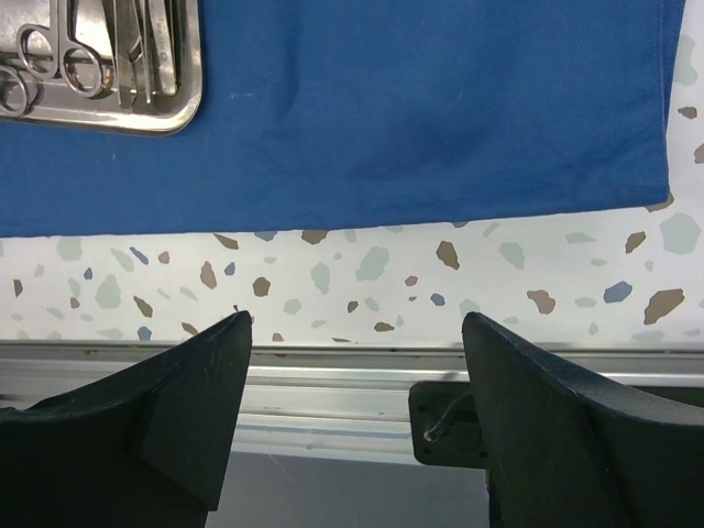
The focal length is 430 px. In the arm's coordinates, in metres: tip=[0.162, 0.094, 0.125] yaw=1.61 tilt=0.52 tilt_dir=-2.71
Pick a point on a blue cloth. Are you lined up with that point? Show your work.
Blue cloth: pixel (360, 112)
Going straight down, the gripper lands at: (402, 224)
Gap right in the picture ≈ -0.022 m
Gap up in the picture ≈ 0.063 m
Picture right, in the arm's axes = (cos(yaw), sin(yaw)) = (cos(1.61), sin(1.61)) = (-0.039, 0.999)
Picture up, in the arm's axes = (-sin(yaw), cos(yaw)) = (-0.999, -0.039)
Move = gap right × picture right + gap up × picture up = -0.022 × (-0.039, 0.999) + 0.063 × (-0.999, -0.039) = (-0.062, -0.024) m
Goal = tip + move = (0.162, 0.094) + (-0.062, -0.024) = (0.100, 0.070) m
Distance to move = √((-0.062)² + (-0.024)²) = 0.066 m
Lined up (within 0.02 m)? 0.066 ≥ 0.02, so no
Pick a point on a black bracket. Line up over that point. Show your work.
Black bracket: pixel (446, 429)
Going straight down, the gripper lands at: (402, 224)
Gap right in the picture ≈ 0.036 m
Gap up in the picture ≈ -0.147 m
Picture right, in the arm's axes = (cos(yaw), sin(yaw)) = (cos(1.61), sin(1.61)) = (-0.039, 0.999)
Picture up, in the arm's axes = (-sin(yaw), cos(yaw)) = (-0.999, -0.039)
Move = gap right × picture right + gap up × picture up = 0.036 × (-0.039, 0.999) + (-0.147) × (-0.999, -0.039) = (0.145, 0.042) m
Goal = tip + move = (0.162, 0.094) + (0.145, 0.042) = (0.307, 0.136) m
Distance to move = √(0.145² + 0.042²) = 0.151 m
Lined up before moving (within 0.02 m)? 0.151 ≥ 0.02, so no
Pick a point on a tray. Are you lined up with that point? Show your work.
Tray: pixel (57, 105)
Going straight down, the gripper lands at: (402, 224)
Gap right in the picture ≈ -0.210 m
Gap up in the picture ≈ 0.067 m
Picture right, in the arm's axes = (cos(yaw), sin(yaw)) = (cos(1.61), sin(1.61)) = (-0.039, 0.999)
Picture up, in the arm's axes = (-sin(yaw), cos(yaw)) = (-0.999, -0.039)
Move = gap right × picture right + gap up × picture up = -0.210 × (-0.039, 0.999) + 0.067 × (-0.999, -0.039) = (-0.059, -0.212) m
Goal = tip + move = (0.162, 0.094) + (-0.059, -0.212) = (0.103, -0.118) m
Distance to move = √((-0.059)² + (-0.212)²) = 0.220 m
Lined up (within 0.02 m)? 0.220 ≥ 0.02, so no
